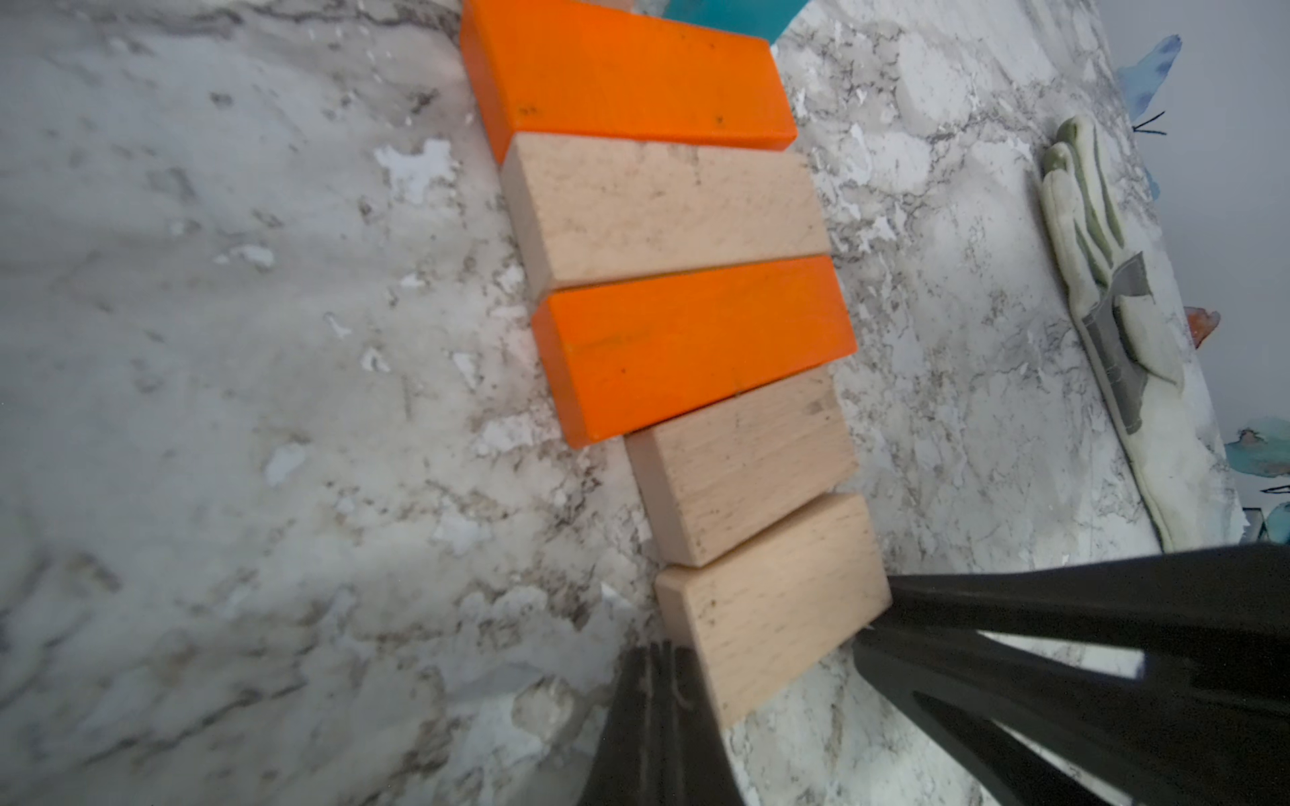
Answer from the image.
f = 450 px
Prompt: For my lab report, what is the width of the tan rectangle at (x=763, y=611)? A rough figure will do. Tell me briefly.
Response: The tan rectangle at (x=763, y=611) is approximately 0.03 m in width.

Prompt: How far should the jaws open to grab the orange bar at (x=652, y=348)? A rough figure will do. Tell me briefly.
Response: The true width of the orange bar at (x=652, y=348) is 0.03 m.

